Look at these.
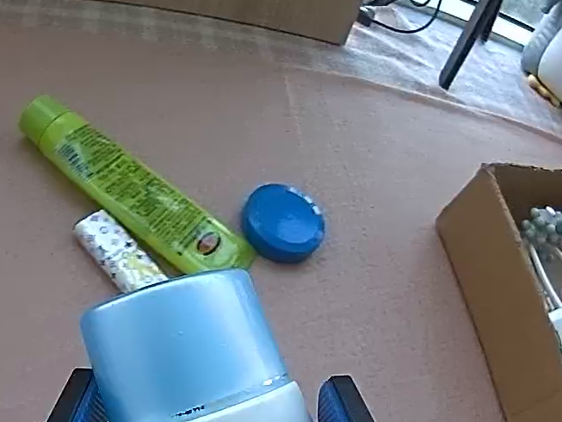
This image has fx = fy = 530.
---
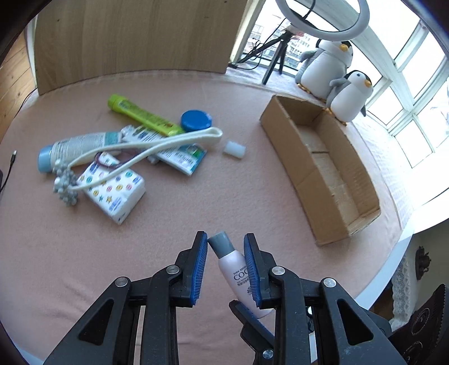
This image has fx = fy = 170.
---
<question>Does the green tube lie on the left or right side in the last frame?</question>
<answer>left</answer>
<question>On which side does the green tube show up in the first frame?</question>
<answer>left</answer>
